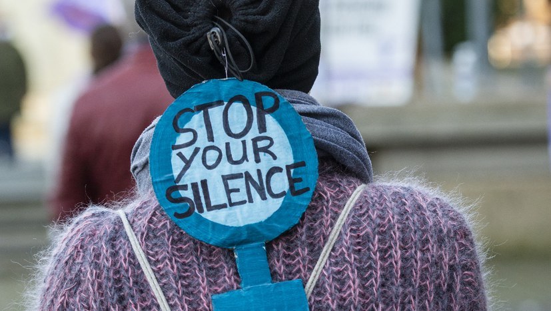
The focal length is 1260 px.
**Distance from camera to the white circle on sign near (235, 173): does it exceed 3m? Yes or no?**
No

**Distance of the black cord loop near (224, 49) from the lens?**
131.7cm

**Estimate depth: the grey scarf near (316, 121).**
136.5cm

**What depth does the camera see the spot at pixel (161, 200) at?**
130.2cm

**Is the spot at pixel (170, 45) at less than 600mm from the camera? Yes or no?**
No

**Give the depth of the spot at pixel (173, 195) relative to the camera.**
130.3cm

